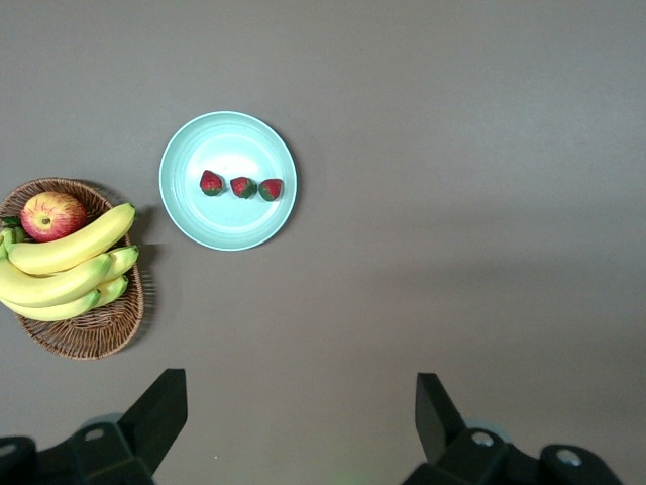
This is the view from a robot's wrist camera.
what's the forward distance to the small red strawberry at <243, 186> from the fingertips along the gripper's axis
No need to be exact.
40 centimeters.
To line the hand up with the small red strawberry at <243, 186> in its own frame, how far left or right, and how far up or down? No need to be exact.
Left: 11 centimeters, then up: 11 centimeters.
